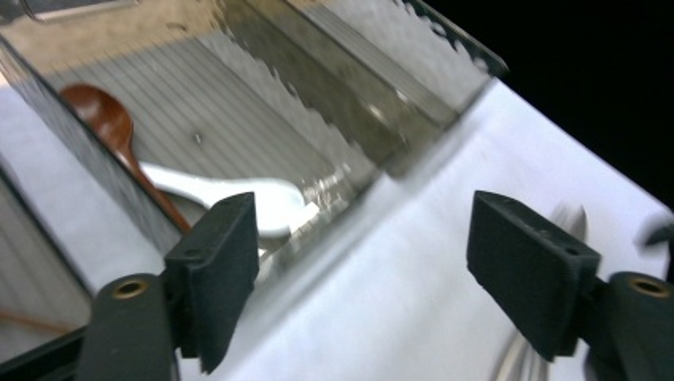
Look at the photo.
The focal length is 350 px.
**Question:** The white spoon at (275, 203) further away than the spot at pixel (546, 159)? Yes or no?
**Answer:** No

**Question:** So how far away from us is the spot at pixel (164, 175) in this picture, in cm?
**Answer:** 23.1 cm

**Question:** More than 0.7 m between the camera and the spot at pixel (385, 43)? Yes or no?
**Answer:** No

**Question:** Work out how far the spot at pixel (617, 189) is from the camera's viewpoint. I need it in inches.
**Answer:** 16.7 in

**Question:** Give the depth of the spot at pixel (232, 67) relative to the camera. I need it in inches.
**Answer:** 12.9 in

